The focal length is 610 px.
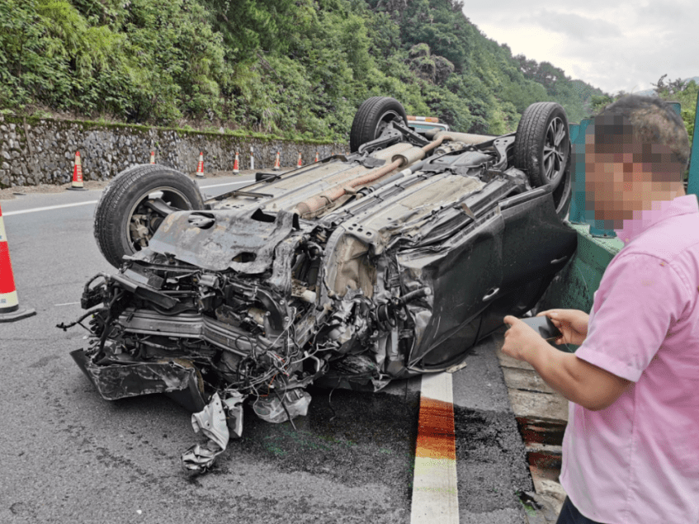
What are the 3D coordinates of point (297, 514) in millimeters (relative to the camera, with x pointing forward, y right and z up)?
(2643, -229, -1111)

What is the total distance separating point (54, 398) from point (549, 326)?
2927 mm

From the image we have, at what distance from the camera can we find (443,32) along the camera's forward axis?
67780 mm

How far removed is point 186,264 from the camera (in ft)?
12.1

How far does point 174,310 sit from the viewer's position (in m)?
3.59

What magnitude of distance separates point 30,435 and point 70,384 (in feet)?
2.15

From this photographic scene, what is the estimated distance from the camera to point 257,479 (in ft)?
9.60

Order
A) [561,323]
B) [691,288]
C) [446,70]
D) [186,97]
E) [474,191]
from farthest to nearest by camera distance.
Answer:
[446,70], [186,97], [474,191], [561,323], [691,288]

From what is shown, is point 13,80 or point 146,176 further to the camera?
point 13,80

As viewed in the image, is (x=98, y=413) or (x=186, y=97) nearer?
(x=98, y=413)

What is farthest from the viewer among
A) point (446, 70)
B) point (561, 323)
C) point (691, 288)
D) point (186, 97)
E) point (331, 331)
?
point (446, 70)

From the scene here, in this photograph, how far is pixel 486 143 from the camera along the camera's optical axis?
18.9 ft

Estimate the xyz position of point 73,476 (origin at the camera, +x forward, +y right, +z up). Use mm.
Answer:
(2819, -1290, -1004)

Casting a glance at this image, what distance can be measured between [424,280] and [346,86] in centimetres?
3615

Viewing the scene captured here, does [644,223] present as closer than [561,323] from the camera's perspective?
Yes

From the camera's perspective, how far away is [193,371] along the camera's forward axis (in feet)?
10.7

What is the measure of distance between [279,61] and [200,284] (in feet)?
93.7

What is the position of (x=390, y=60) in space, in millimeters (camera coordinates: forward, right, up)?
(53375, 3576, 17439)

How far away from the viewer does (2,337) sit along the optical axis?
4540 millimetres

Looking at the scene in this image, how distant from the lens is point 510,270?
4506 mm

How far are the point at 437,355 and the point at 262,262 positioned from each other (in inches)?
56.2

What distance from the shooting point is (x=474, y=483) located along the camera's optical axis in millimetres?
2963

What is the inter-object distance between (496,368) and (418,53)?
209 ft
